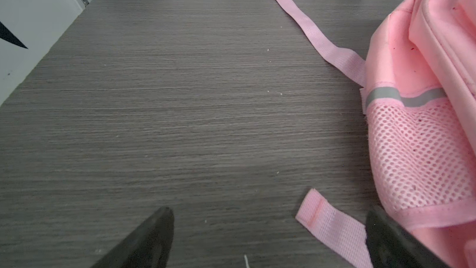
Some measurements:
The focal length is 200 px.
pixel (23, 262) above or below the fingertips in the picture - below
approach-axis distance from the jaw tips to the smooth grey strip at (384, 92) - 8.6 centimetres
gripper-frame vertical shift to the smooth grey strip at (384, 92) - 2.5 centimetres up
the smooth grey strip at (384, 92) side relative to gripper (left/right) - right
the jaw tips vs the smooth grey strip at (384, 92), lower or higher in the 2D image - lower
